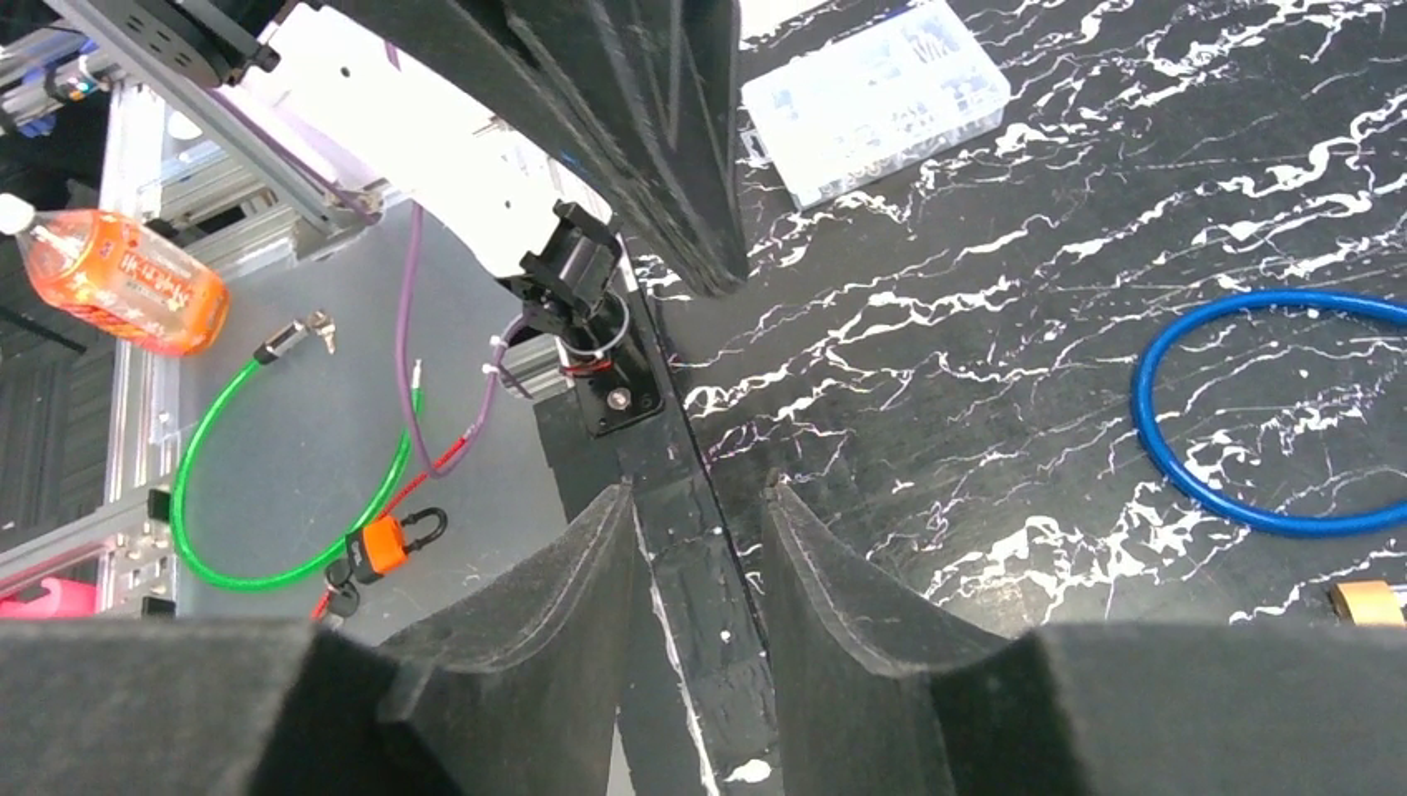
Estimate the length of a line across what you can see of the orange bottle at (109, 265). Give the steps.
Real size ≈ 10.7 cm
Opposite edges: (83, 320), (132, 218)
Apparent size = sqrt((132 - 83)^2 + (320 - 218)^2) = 113 px
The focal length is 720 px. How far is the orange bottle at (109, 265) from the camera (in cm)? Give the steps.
Distance = focal length * real size / apparent size = 720 * 10.7 / 113 = 68.2 cm
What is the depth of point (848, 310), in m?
0.60
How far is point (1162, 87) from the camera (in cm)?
60.5
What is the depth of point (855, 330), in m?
0.59
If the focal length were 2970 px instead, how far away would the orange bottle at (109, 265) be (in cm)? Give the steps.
Distance = focal length * real size / apparent size = 2970 * 10.7 / 113 = 281.2 cm
